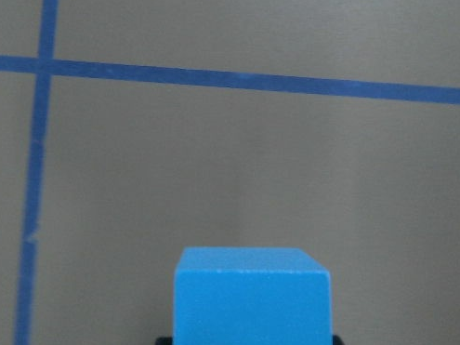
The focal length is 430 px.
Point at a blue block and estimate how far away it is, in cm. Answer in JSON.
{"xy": [253, 293], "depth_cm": 13.9}
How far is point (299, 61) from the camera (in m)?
0.26
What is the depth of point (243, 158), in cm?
25.8
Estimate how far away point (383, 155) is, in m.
0.26
